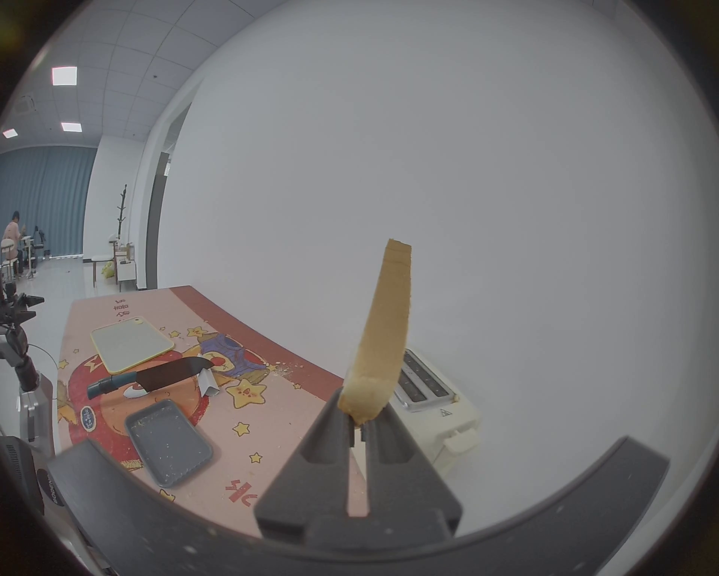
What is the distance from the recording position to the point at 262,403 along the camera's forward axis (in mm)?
329

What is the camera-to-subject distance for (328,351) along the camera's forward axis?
47.7cm

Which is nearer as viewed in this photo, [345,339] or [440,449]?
[440,449]

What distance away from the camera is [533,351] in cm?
28.8

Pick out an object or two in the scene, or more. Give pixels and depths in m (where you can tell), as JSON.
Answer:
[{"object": "toaster", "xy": [430, 402], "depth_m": 0.224}, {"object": "bread", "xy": [382, 334]}]

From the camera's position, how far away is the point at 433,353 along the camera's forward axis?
37.3cm

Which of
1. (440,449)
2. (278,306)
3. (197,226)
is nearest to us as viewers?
(440,449)

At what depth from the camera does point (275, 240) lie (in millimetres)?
519

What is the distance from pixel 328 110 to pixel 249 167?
1.090 feet

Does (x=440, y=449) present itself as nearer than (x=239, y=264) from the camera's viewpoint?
Yes

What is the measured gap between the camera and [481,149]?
290mm

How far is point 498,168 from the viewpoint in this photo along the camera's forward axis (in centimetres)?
28.5

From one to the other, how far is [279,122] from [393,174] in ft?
1.379

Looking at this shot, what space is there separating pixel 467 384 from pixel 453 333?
121 millimetres

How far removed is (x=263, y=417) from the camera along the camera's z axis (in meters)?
0.297

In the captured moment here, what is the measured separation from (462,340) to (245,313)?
650mm

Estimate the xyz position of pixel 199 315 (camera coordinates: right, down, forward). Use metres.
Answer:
(-0.574, 0.101, 0.572)

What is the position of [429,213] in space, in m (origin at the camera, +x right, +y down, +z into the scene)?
(0.135, -0.145, 0.353)
